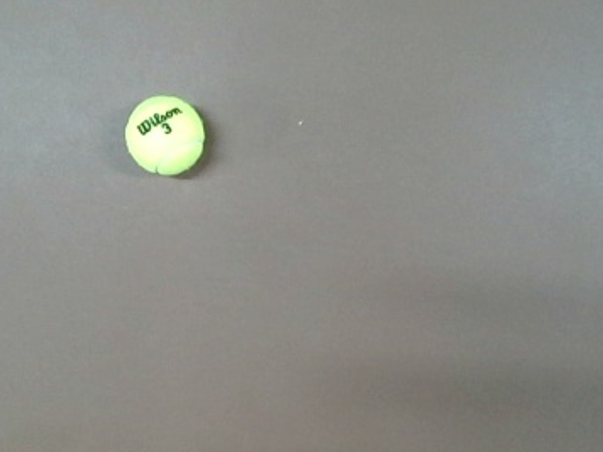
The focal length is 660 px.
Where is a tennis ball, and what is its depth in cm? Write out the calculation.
Location: (165, 131)
Edges: (165, 95), (165, 175)
Span in the image = 175 - 95 = 80 px
Physical span ≈ 6.8 cm
Depth = focal length · physical span / span in the image = 660 · 6.8 / 80 = 56.1 cm
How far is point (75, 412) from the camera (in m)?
0.66
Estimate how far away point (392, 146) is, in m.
0.61
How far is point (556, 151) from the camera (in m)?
0.61
